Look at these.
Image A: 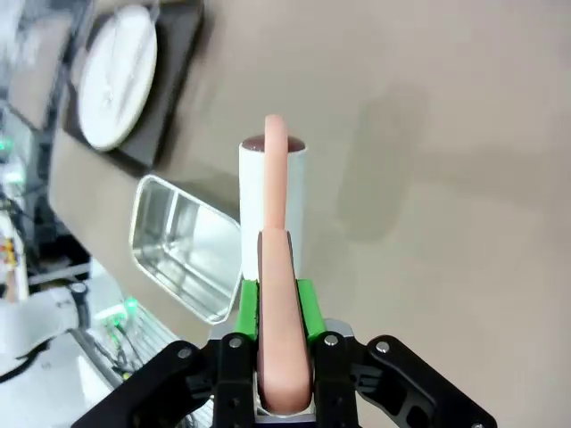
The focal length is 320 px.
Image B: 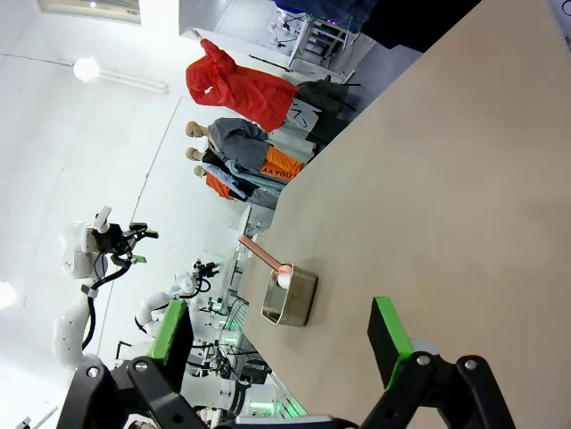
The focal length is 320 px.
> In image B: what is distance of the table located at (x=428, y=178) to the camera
I'd say 37.2 centimeters.
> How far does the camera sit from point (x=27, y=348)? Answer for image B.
279.4 centimeters or so.
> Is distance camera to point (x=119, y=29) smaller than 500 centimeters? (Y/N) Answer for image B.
Y
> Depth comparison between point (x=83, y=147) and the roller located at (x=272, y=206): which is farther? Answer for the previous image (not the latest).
Point (x=83, y=147) lies farther out.
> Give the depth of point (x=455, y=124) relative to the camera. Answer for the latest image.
It's roughly 34.2 centimeters from the lens.
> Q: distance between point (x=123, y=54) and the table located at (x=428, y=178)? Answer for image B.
Just about 392.0 centimeters.
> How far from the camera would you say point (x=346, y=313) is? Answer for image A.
Approximately 32.5 centimeters.
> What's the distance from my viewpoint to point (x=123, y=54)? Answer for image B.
I'd estimate 310.4 centimeters.
